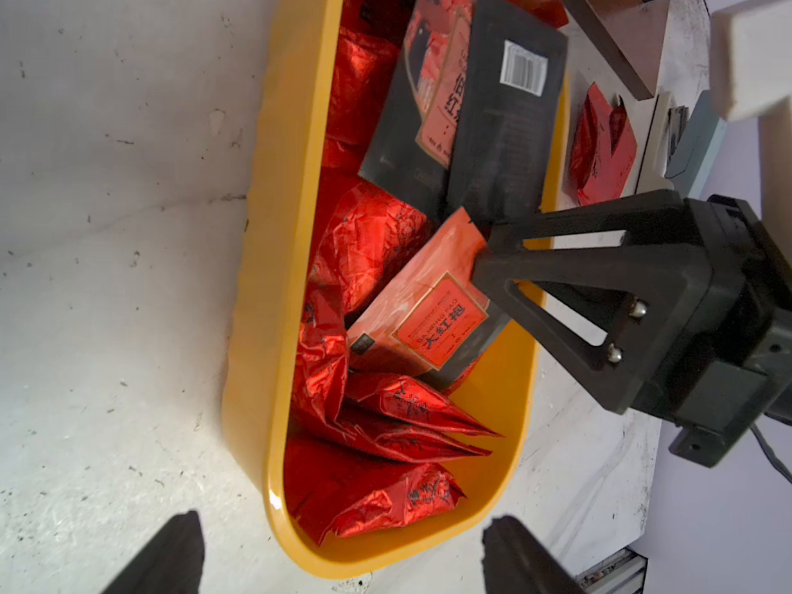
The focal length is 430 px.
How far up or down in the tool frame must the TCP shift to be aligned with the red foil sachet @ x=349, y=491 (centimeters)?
down 5.1 centimeters
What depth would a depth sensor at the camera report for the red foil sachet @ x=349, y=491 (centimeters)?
16.8 centimeters
